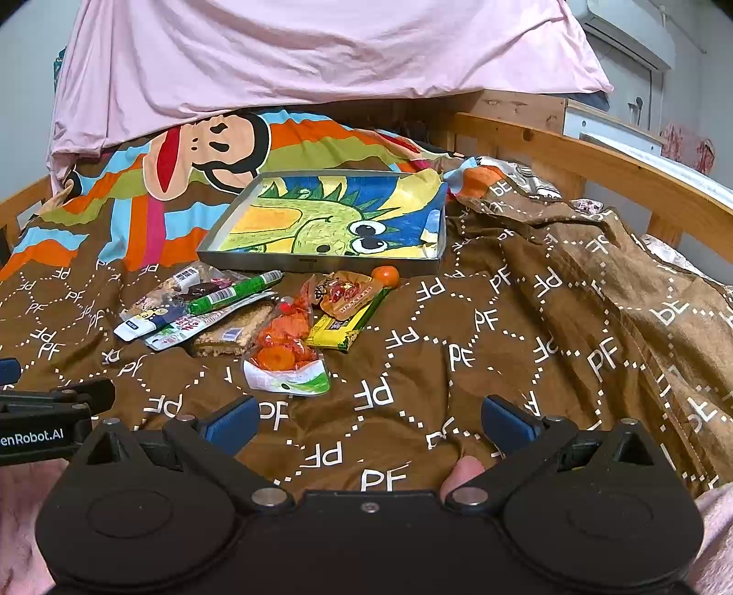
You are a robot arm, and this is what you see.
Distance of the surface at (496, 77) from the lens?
61.2 cm.
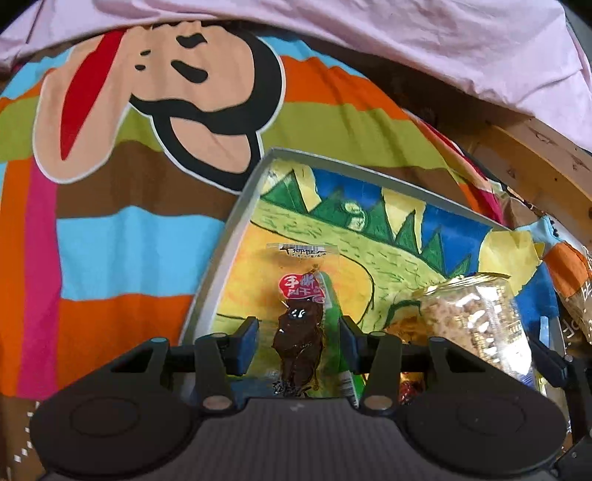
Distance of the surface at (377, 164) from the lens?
29.0 cm.
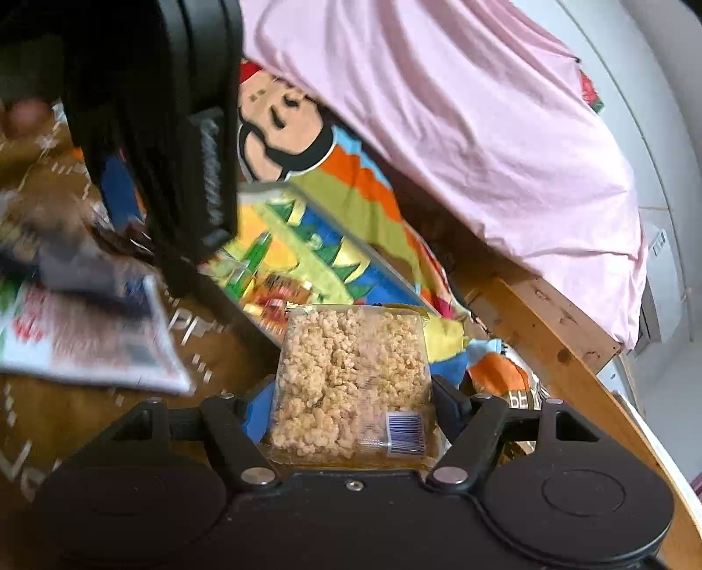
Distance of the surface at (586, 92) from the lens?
82.4 cm.
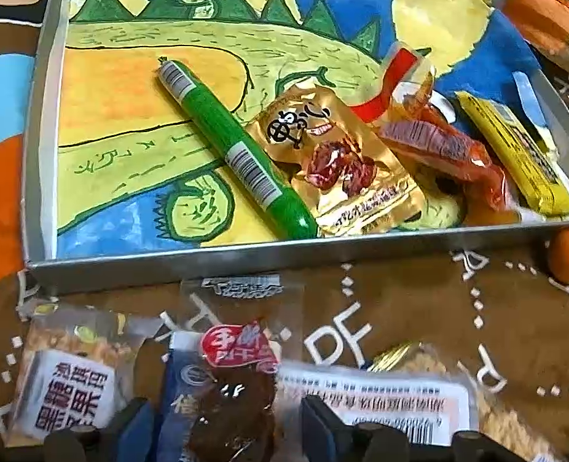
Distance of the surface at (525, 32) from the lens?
36.3 cm.
